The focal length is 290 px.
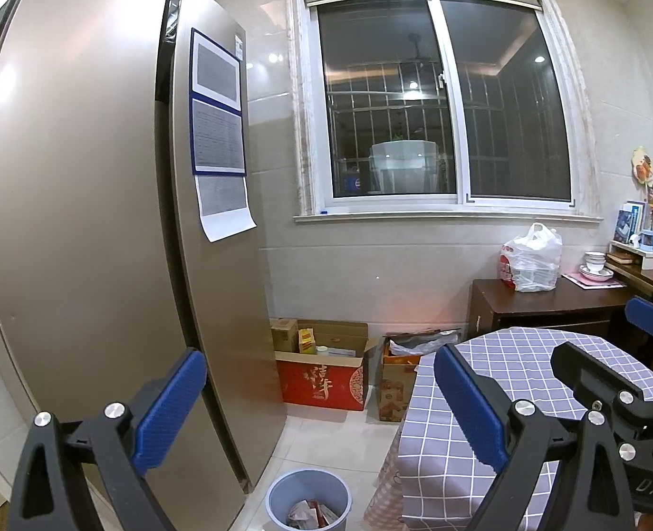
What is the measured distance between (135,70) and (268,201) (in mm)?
1036

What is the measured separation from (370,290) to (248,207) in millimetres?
729

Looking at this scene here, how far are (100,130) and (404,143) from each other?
1.35 metres

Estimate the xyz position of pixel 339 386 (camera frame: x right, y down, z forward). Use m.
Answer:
(0.063, 0.590, 1.350)

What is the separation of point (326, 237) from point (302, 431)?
0.95 m

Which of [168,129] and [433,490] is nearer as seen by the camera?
[433,490]

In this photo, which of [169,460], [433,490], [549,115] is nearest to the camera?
[433,490]

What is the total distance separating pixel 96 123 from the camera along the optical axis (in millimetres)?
367

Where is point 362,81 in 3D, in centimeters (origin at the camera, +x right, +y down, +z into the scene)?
(19.7, -97.6, 133.5)

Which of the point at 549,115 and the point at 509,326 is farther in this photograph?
the point at 549,115

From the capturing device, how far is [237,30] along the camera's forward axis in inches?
32.08

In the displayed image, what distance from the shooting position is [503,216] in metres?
1.18

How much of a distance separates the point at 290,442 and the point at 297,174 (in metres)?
1.27

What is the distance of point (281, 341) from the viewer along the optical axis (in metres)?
1.38

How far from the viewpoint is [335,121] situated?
1433 millimetres

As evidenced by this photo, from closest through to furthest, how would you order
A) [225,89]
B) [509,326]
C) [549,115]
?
[225,89] < [509,326] < [549,115]

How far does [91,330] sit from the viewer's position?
0.38 metres

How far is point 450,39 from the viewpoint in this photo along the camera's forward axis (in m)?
1.10

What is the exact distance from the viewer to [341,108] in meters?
1.41

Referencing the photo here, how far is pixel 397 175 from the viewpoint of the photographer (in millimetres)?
1444

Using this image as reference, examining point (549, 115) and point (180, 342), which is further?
point (549, 115)

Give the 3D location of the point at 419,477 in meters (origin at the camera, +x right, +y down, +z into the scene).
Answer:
(0.129, 0.291, 0.310)

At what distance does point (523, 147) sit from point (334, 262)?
1.17m
